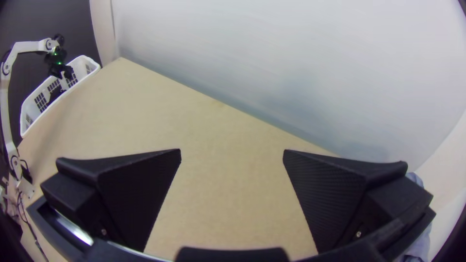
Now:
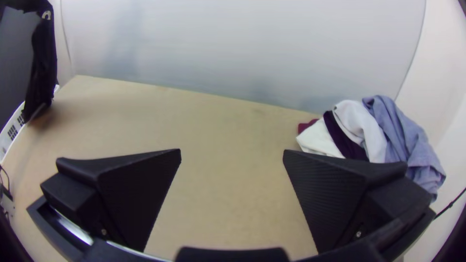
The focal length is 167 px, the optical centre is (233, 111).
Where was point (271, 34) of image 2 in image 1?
[339, 76]
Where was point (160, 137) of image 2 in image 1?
[211, 165]
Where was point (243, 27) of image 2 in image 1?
[314, 60]
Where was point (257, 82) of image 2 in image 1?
[310, 116]
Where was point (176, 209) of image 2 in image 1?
[218, 241]
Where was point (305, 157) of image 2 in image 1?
on the gripper
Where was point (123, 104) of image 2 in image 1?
[171, 112]
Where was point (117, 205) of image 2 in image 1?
on the gripper
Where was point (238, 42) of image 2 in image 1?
[305, 74]
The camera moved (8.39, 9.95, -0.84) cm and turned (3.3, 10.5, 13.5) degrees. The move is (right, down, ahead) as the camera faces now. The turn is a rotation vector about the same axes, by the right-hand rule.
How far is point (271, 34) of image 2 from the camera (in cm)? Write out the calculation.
Match in image 1: (339, 76)
Lens distortion: too large to triangulate
Estimated depth: about 47.1 cm
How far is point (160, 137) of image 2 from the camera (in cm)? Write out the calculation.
Match in image 1: (211, 165)
Lens distortion: too large to triangulate
Estimated depth: about 35.2 cm
